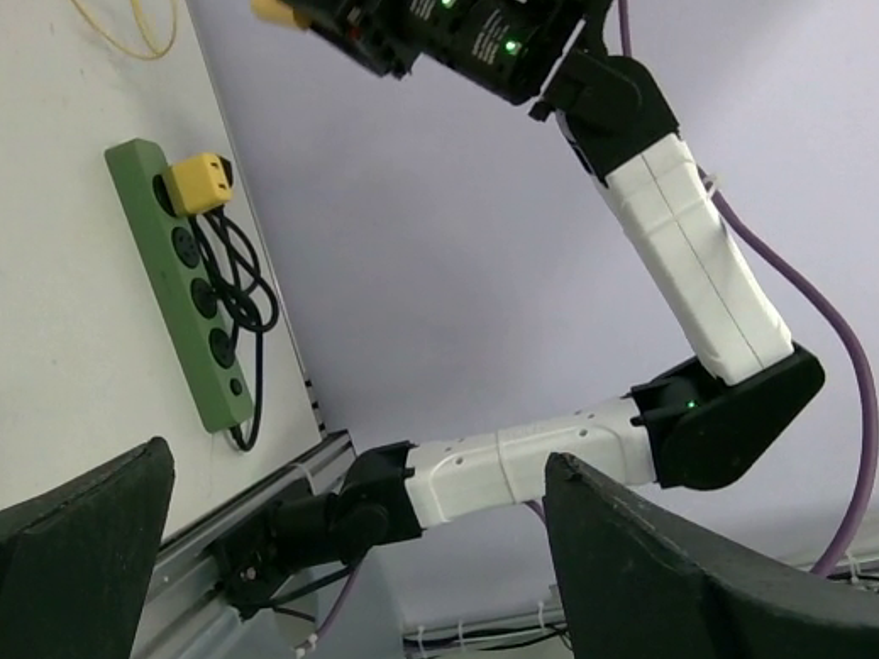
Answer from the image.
Find the true width of the yellow plug @ <200, 180>. A rough figure will do. Tell me briefly.
Answer:
Approximately 5 cm.
Could you tell me the width of the green power strip @ <136, 163>? A rough figure will do. Tell me briefly.
Answer:
My estimate is 4 cm.
How long is it, the green power strip @ <136, 163>? A rough figure will do. Tell me briefly.
Answer:
I'd guess 25 cm.
